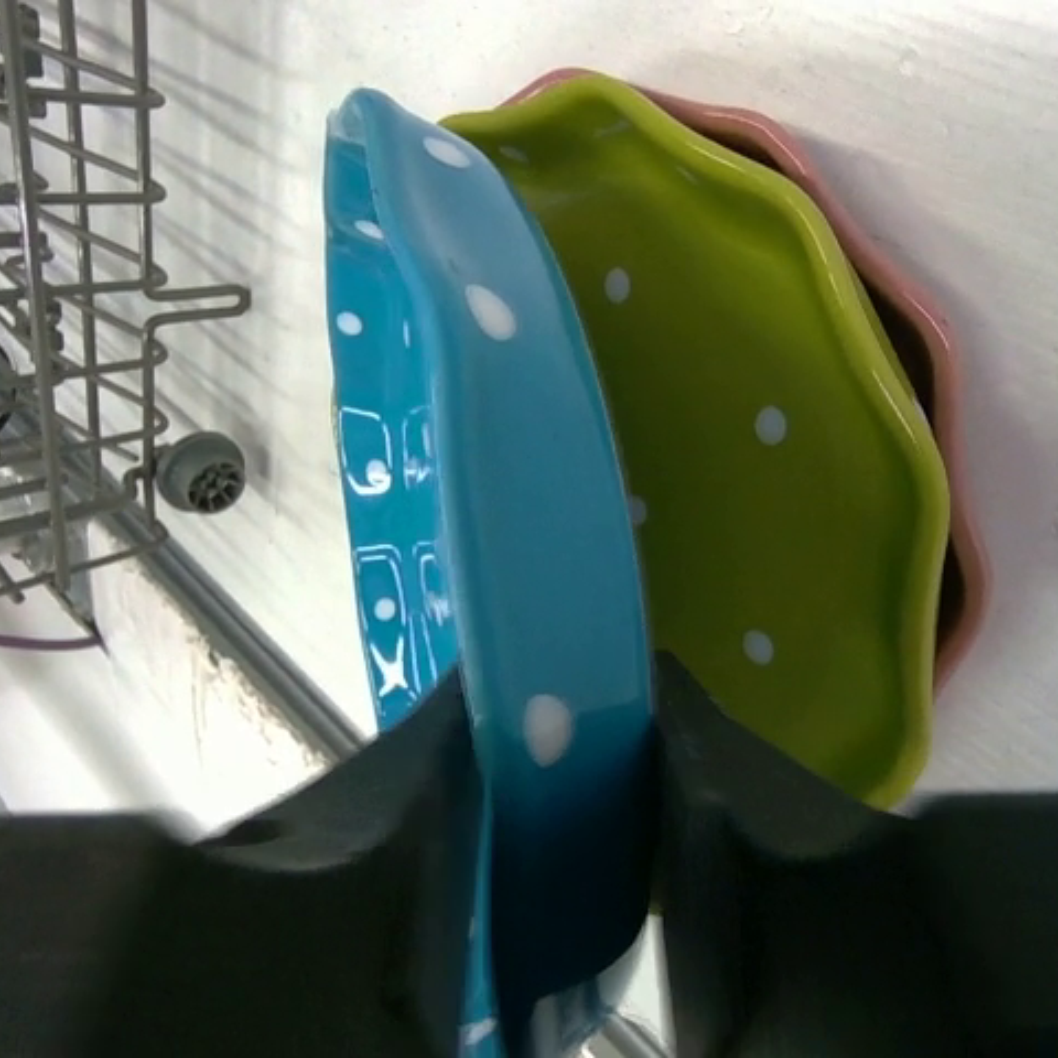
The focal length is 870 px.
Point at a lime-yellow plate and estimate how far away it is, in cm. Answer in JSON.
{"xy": [785, 472], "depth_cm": 16.6}
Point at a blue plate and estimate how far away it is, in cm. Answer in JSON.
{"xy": [481, 472], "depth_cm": 10.7}
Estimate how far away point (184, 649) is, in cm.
48.0
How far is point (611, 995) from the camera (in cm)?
11.7
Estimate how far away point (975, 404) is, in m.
0.170
